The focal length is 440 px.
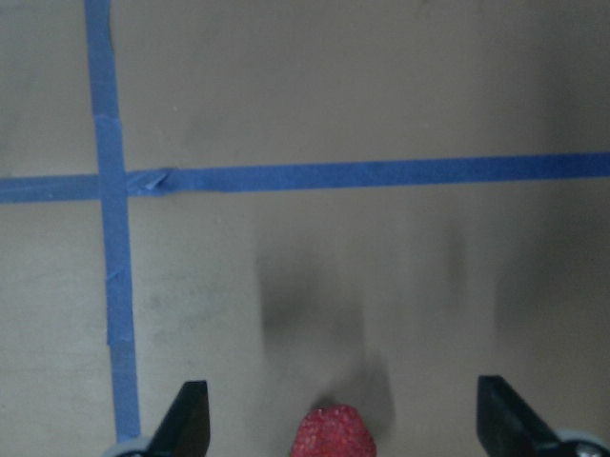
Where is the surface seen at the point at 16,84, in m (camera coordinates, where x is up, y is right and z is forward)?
(0.056, -0.111, 0.168)

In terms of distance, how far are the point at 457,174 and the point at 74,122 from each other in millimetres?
150

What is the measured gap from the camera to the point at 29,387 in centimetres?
17.7

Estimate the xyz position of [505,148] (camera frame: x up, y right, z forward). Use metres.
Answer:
(0.032, 0.079, 0.174)

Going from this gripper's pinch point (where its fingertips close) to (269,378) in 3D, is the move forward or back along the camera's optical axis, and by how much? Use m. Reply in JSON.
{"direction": "forward", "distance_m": 0.019}

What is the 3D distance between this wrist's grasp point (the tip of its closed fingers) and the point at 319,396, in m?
0.02

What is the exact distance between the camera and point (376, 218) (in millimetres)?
175

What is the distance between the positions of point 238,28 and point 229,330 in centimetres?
11.8

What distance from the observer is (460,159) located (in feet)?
0.57

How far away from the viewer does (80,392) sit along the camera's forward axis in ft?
0.58

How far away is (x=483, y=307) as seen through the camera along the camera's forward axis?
0.587 feet

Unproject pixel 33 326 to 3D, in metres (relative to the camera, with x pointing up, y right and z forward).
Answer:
(-0.038, -0.108, 0.175)

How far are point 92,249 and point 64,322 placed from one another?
0.03 m

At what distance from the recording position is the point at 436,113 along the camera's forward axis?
6.81 inches

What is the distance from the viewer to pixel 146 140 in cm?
17.1

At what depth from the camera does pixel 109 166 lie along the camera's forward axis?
171 mm

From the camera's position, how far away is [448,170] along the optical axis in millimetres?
175

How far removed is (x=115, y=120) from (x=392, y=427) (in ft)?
0.54

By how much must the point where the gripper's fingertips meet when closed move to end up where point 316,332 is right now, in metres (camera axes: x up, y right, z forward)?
(0.016, -0.008, 0.018)

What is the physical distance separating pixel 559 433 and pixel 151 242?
7.31 inches

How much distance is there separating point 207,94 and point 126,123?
3.3cm

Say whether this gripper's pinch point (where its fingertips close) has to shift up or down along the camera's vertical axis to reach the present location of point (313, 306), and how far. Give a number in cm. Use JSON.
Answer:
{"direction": "up", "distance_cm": 2.7}
